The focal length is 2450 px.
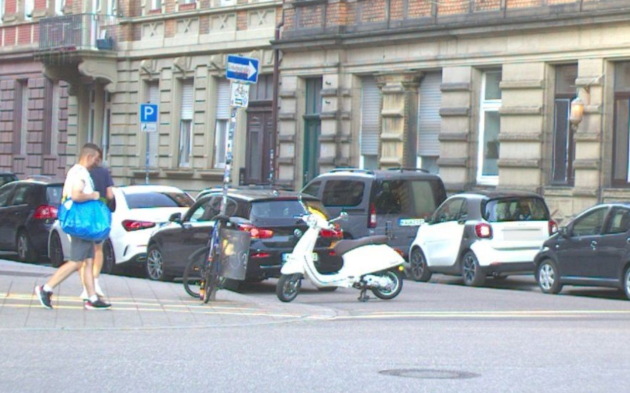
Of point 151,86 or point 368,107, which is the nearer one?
point 368,107

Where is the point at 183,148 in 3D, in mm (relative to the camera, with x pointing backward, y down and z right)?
(-61102, -1203, -3286)

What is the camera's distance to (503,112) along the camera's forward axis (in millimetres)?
47095

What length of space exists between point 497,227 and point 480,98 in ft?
28.3

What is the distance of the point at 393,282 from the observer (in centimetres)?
3209

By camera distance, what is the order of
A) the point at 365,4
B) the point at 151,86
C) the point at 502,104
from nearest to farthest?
the point at 502,104
the point at 365,4
the point at 151,86

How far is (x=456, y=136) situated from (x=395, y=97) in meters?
2.87

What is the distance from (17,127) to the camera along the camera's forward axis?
73573 mm

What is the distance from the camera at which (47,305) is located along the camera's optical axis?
88.6 ft

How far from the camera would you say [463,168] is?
47.9m

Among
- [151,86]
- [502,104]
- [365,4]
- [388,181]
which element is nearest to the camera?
[388,181]

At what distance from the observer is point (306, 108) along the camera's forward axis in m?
54.4

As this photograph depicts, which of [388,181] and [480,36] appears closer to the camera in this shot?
[388,181]

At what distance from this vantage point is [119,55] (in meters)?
63.3

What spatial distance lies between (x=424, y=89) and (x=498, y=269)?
35.1ft

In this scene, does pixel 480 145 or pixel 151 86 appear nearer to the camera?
pixel 480 145

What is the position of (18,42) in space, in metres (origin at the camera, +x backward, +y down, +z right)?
(-72.78, -4.55, -8.78)

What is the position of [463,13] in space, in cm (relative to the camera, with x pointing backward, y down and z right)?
(-4819, -358, 291)

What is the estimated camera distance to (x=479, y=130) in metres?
47.4

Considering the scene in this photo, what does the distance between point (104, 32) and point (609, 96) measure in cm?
2546

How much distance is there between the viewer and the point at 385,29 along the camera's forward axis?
5101 cm

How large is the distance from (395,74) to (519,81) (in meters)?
4.30

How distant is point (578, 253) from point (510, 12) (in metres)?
9.99
